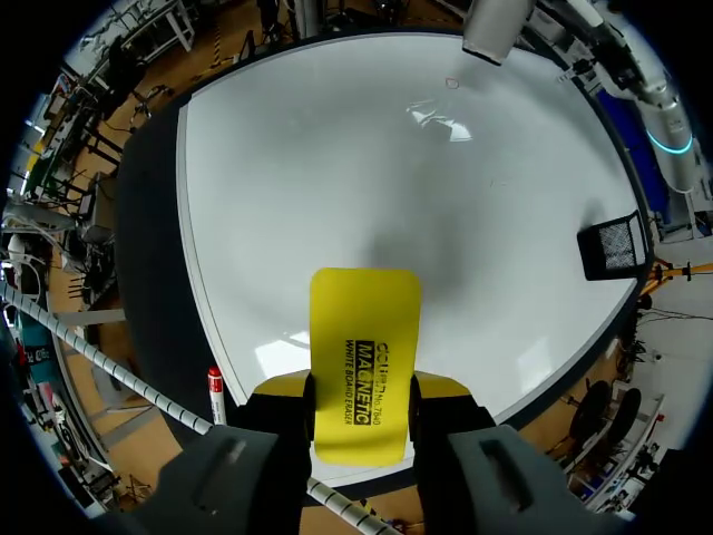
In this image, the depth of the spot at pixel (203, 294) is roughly 20.2 cm.
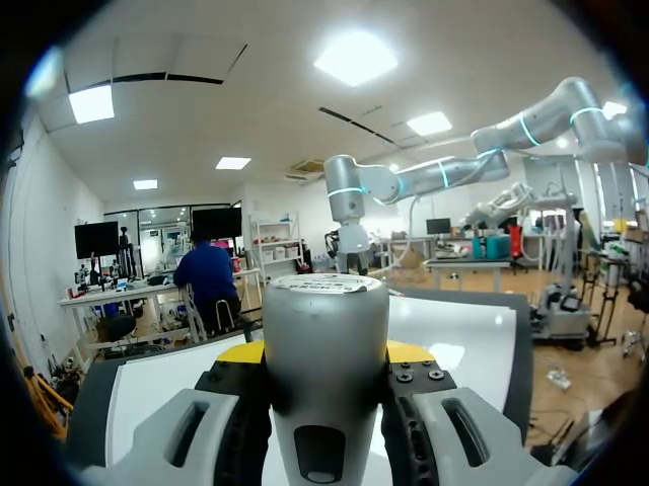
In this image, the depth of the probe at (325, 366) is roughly 6.7 cm.
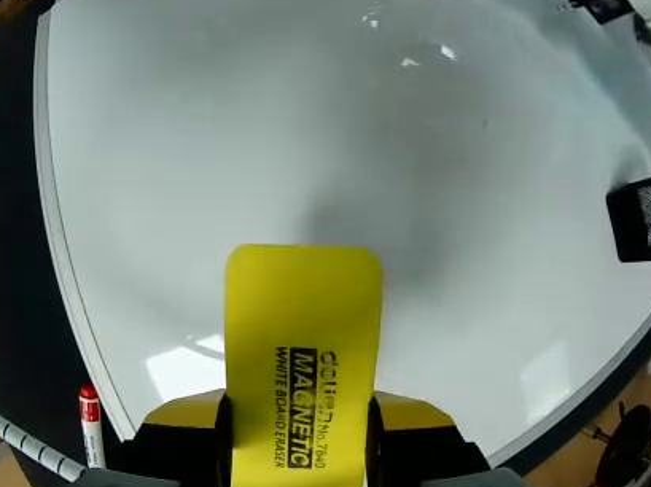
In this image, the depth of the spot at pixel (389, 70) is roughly 22.8 cm.
